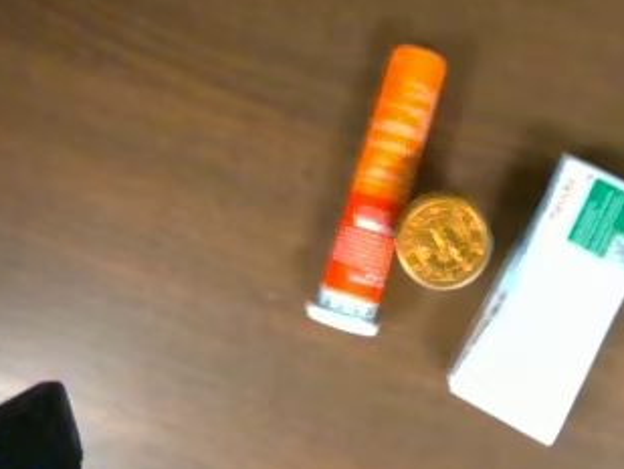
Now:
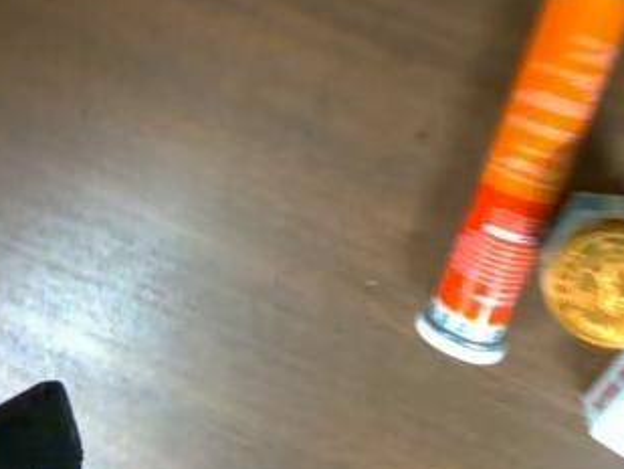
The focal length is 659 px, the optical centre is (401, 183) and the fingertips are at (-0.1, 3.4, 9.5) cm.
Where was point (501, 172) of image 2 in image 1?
[365, 181]
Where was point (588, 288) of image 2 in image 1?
[426, 243]
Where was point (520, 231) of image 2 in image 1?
[380, 223]
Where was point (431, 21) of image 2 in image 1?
[311, 89]
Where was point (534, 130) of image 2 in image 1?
[386, 147]
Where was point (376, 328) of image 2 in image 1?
[277, 336]
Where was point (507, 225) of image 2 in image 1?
[371, 218]
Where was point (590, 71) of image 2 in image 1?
[421, 106]
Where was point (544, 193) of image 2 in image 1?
[396, 193]
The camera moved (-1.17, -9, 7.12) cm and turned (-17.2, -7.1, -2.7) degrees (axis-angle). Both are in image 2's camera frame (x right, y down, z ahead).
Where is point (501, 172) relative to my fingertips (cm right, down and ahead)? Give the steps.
Same point in image 1: (365, 181)
Lens distortion: small
With the camera's turn undone = (365, 181) rotated by (17.2, 7.1, 2.7) degrees = (453, -23)
Shift in y = -23 − 172 = -195 px
Pixels from centre = -23 − 183 = -206 px
Depth = (focal length × move down − pixels from centre × move ahead) ÷ shift = (659 × (-9) − (-206) × 7.12) ÷ (-195) = (-5931 − (-1466.72)) ÷ (-195) = -4464.28 ÷ (-195) = 22.9 cm
Right of the camera = (x − centre x) × depth ÷ focal length = (501 − 401) × 22.9 ÷ 659 = 3.5 cm
Down from the camera = (y − centre y) × depth ÷ focal length = (172 − 183) × 22.9 ÷ 659 = -0.4 cm
Offset = (right, down, depth) − fingertips = (3.5, -0.4, 22.9) − (-0.1, 3.4, 9.5) = (3.6, -3.8, 13.4) cm
Between the fingers? no
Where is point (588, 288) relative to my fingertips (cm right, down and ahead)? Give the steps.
Same point in image 1: (426, 243)
Lens distortion: small
With the camera's turn undone = (426, 243) rotated by (17.2, 7.1, 2.7) degrees = (512, 45)
Shift in y = 45 − 288 = -243 px
Pixels from centre = 45 − 183 = -138 px
Depth = (focal length × move down − pixels from centre × move ahead) ÷ shift = (659 × (-9) − (-138) × 7.12) ÷ (-243) = (-5931 − (-982.56)) ÷ (-243) = -4948.44 ÷ (-243) = 20.4 cm
Right of the camera = (x − centre x) × depth ÷ focal length = (588 − 401) × 20.4 ÷ 659 = 5.8 cm
Down from the camera = (y − centre y) × depth ÷ focal length = (288 − 183) × 20.4 ÷ 659 = 3.3 cm
Offset = (right, down, depth) − fingertips = (5.8, 3.3, 20.4) − (-0.1, 3.4, 9.5) = (5.9, -0.1, 10.9) cm
Between the fingers? no
